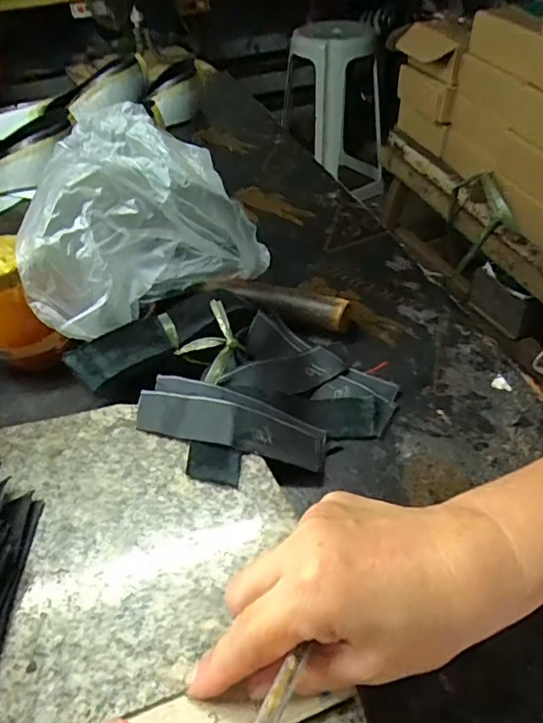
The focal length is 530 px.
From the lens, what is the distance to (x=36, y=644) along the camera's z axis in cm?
25.1

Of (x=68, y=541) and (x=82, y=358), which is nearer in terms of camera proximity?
(x=68, y=541)

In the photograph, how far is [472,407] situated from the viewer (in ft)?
1.181

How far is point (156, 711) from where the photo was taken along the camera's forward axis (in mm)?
227

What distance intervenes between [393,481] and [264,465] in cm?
8.0

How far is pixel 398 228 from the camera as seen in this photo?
4.830 feet

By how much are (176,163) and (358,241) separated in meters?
0.211

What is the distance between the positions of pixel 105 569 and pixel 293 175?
497 mm

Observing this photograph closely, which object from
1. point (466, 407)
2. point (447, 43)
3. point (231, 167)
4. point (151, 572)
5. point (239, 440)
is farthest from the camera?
point (447, 43)

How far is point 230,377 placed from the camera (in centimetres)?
35.4

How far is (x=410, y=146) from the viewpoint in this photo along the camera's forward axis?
4.344 feet

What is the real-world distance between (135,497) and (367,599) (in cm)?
16.2

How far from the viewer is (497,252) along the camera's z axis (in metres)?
1.059

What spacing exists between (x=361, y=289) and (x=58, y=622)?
0.336m

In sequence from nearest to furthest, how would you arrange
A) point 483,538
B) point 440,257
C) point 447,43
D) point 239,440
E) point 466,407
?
point 483,538 → point 239,440 → point 466,407 → point 447,43 → point 440,257

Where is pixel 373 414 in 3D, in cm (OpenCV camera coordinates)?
(6.9, 3.6, 35.5)

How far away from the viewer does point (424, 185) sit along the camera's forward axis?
4.133ft

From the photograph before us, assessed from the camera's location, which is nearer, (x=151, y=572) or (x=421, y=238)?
(x=151, y=572)

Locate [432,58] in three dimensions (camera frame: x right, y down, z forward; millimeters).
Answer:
(350, -657, 1142)

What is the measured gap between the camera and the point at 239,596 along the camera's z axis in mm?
229

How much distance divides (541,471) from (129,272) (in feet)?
1.034

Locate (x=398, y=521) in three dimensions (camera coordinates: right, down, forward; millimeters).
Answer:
(54, 69, 226)

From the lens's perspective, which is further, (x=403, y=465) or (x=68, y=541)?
(x=403, y=465)
